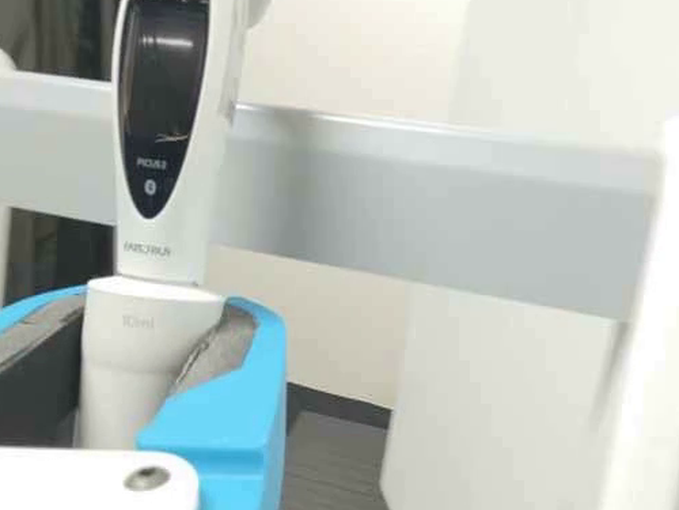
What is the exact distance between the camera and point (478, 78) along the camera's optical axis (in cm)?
40.3

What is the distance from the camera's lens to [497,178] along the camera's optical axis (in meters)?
0.182

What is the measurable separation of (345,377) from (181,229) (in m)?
0.973

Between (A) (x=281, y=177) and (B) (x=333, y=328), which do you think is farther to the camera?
(B) (x=333, y=328)

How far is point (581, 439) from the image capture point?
0.883 feet

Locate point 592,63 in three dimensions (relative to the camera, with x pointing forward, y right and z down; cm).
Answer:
(28.3, 12.0, -9.1)

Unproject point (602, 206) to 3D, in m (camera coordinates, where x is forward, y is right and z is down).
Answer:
(0.175, 0.077, -0.014)

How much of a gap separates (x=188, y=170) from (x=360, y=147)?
89 millimetres

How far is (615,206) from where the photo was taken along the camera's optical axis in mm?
174

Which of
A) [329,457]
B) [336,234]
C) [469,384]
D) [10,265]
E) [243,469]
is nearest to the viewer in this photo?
[243,469]

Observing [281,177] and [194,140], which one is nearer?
[194,140]

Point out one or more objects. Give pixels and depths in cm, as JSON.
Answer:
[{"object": "barrel", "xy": [128, 385], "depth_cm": 11.3}, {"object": "screen", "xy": [162, 79], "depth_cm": 11.0}, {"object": "grey-barred stand", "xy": [448, 216], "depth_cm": 18.7}, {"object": "roughly upright pipette", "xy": [177, 253], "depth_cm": 11.6}]

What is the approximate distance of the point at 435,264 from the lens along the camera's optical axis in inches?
7.47

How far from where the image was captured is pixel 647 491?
0.168 m

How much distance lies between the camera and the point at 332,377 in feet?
3.502

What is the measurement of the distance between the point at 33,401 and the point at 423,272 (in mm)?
121

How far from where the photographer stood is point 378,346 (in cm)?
103.4

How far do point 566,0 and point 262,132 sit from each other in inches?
7.88
